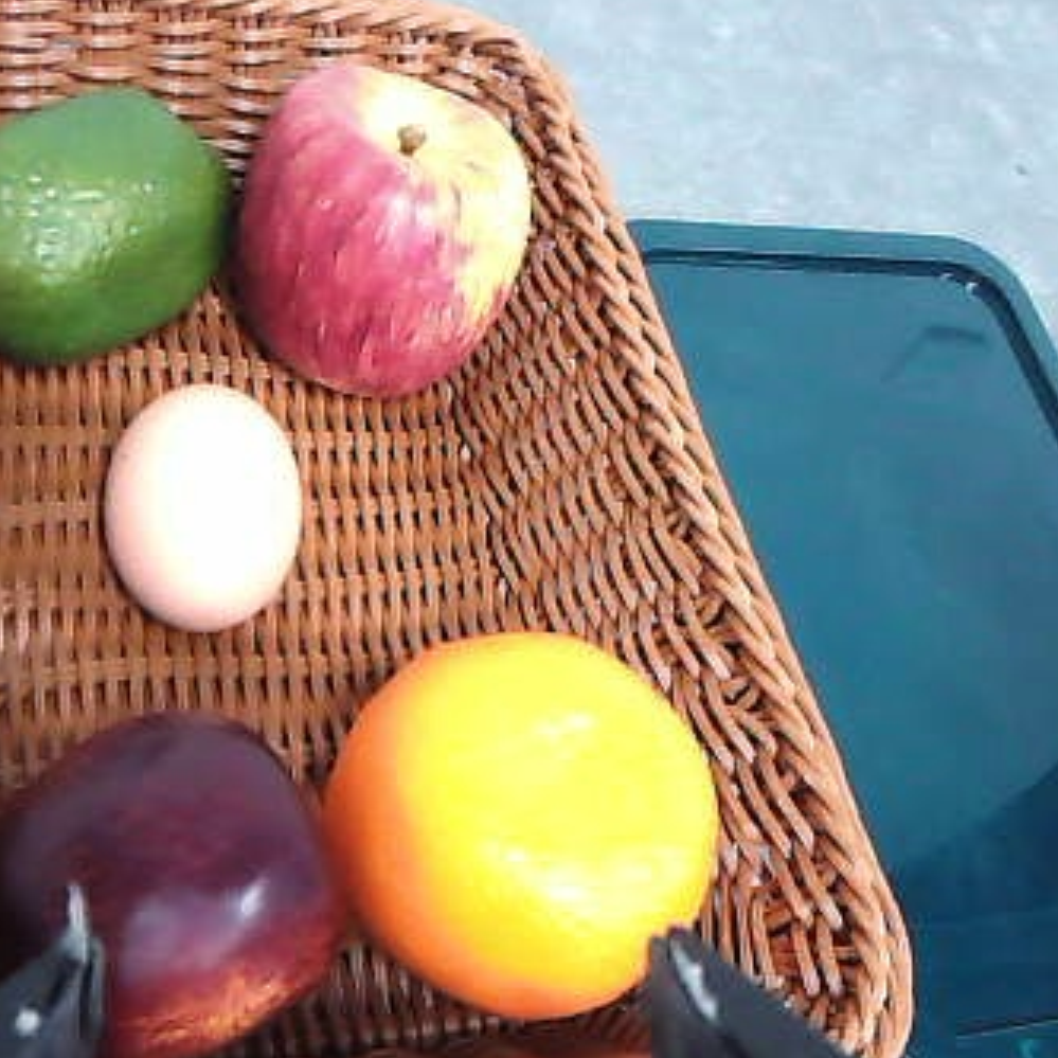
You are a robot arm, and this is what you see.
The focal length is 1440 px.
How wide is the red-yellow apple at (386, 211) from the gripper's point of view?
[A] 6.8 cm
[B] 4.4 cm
A
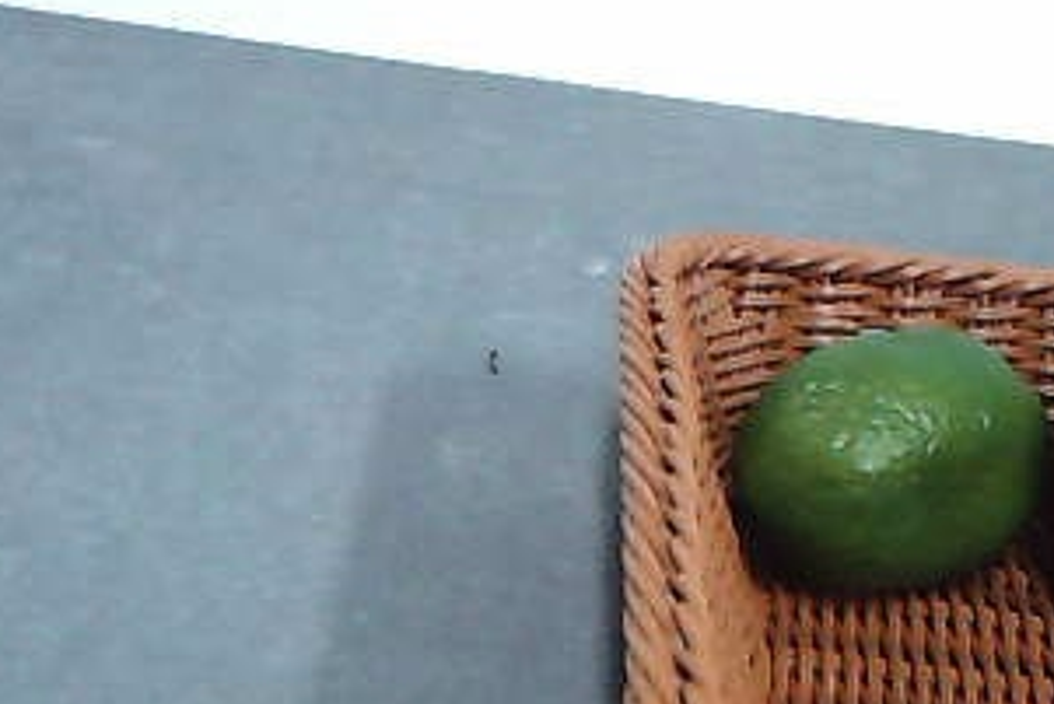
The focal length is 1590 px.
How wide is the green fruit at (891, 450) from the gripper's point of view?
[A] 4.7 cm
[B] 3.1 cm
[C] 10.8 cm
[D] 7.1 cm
D
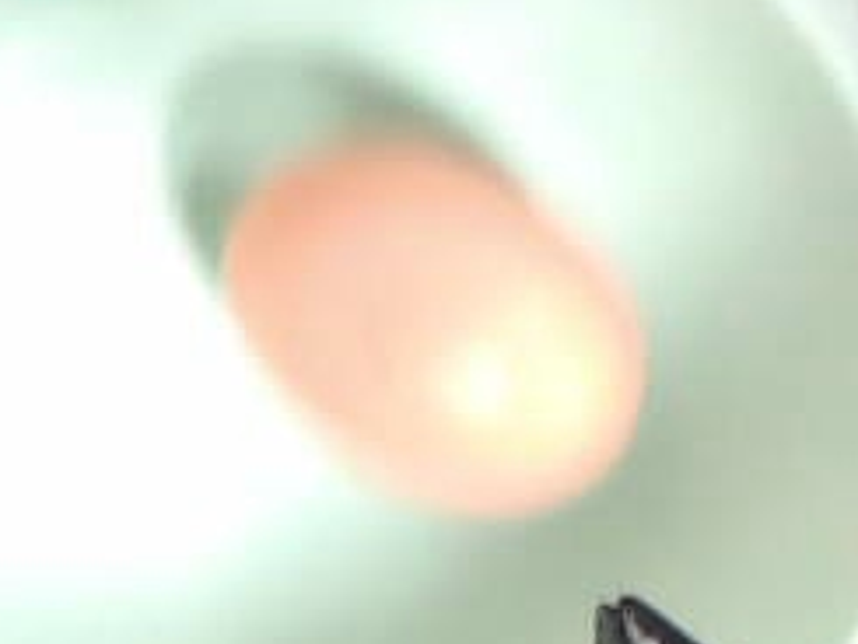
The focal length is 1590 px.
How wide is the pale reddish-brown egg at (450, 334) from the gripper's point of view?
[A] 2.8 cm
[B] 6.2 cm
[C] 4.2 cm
C
